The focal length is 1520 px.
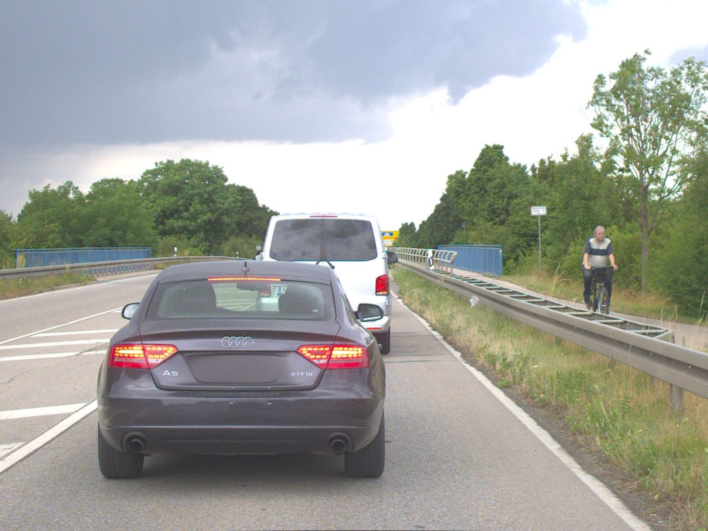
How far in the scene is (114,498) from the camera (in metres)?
9.11

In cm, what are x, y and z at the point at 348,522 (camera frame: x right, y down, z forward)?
(-3, 140, 835)

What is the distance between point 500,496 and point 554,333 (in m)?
12.3

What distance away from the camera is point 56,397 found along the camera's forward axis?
15.1m

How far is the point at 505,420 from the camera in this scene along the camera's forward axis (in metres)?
13.3

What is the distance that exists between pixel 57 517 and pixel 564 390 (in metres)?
6.46

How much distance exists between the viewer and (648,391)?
1318 centimetres

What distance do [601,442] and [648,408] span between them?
1026 millimetres

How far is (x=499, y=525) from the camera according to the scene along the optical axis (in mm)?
8323

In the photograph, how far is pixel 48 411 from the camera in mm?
13687

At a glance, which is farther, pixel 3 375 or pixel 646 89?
pixel 646 89

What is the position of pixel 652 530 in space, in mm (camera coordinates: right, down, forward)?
(1602, 1417, 8158)

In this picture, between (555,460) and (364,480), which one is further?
(555,460)

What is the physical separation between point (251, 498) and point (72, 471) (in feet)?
5.26

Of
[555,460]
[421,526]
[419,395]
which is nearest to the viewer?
[421,526]

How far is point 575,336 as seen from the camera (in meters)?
16.6

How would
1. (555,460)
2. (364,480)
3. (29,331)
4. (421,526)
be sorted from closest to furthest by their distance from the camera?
(421,526), (364,480), (555,460), (29,331)

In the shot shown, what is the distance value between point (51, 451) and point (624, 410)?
431 cm

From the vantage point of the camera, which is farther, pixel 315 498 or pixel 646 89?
pixel 646 89

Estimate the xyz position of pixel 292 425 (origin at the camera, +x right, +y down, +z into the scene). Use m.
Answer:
(-0.35, 0.92, 8.75)

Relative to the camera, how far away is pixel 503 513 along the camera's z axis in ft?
28.2

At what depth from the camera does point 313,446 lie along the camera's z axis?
8793 mm

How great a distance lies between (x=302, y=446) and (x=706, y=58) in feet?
102
